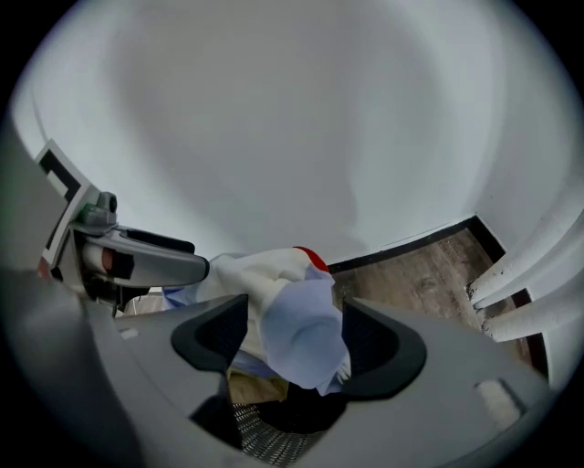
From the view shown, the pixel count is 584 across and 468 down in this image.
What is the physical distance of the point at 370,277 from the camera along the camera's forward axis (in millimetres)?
480

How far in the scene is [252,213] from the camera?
11.94 inches

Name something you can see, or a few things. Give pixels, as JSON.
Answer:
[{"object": "basket mesh", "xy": [265, 438]}]

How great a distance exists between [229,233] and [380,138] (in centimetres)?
39.7

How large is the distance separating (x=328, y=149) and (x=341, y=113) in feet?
0.208

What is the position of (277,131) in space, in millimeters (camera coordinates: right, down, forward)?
(-30, -159, 192)

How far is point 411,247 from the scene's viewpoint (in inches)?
17.51

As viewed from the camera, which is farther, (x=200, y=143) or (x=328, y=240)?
(x=328, y=240)

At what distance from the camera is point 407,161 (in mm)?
230

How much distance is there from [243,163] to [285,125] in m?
0.097

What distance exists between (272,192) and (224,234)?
178 millimetres

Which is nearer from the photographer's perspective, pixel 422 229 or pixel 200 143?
pixel 200 143

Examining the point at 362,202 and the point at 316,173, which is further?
the point at 362,202

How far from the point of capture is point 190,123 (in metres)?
0.159

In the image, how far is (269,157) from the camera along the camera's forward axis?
222 millimetres

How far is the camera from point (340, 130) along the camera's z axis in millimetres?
195

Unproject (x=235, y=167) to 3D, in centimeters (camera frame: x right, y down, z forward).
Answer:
(-11.1, -11.5, 22.8)

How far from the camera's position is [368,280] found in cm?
47.8
